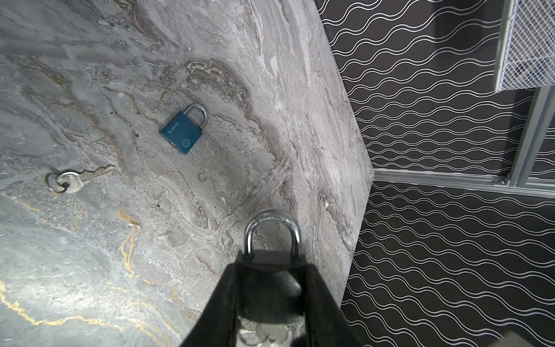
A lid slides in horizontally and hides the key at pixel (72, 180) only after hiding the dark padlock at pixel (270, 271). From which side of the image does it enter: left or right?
right

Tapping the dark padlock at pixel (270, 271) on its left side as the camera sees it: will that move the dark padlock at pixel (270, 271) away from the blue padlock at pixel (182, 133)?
yes

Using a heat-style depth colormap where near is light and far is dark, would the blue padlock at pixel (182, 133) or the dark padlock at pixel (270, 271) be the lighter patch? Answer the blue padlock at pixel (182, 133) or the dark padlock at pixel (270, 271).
the dark padlock

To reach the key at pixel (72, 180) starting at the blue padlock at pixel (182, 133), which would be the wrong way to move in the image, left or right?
right

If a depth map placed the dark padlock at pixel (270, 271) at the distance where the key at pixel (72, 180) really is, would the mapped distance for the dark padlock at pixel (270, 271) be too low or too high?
too high

